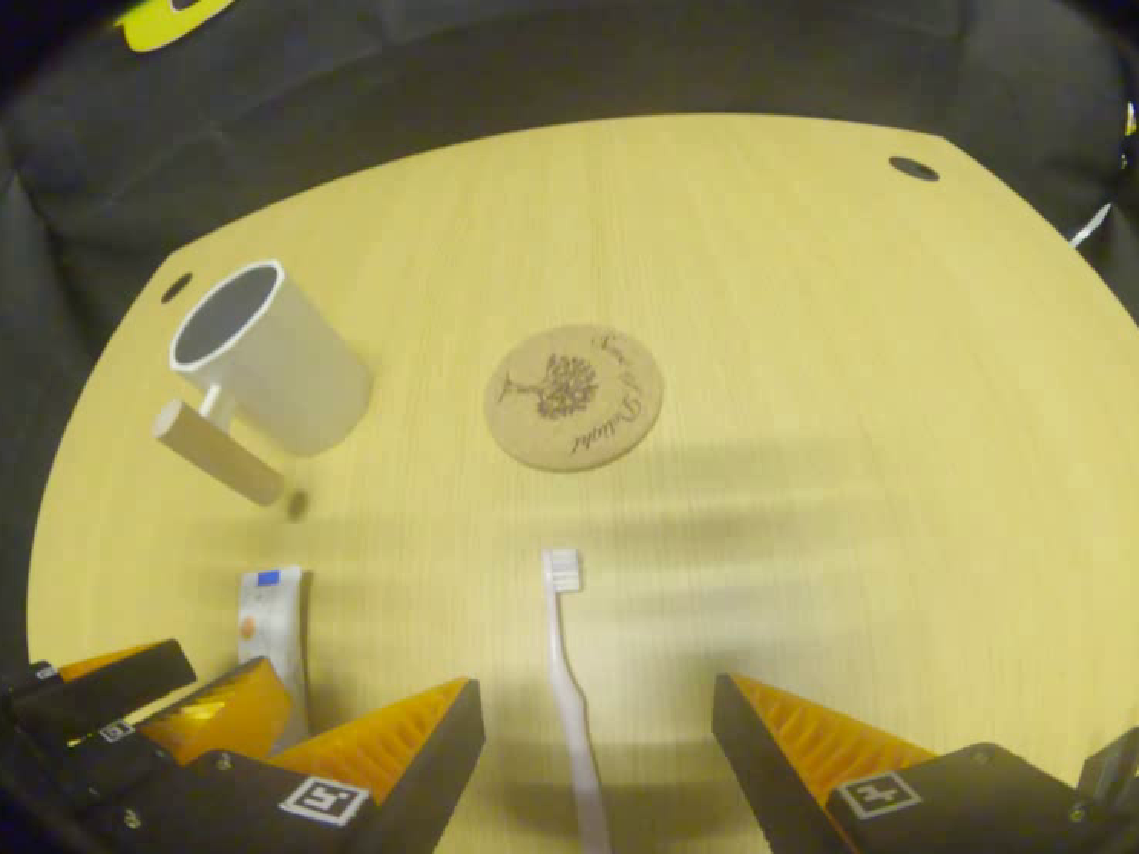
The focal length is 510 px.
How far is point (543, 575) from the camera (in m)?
0.234
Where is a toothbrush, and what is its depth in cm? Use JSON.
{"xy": [558, 560], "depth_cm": 23.4}
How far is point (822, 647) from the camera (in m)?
0.205
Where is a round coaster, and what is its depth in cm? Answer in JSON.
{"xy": [578, 384], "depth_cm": 27.5}
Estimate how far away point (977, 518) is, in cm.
21.3
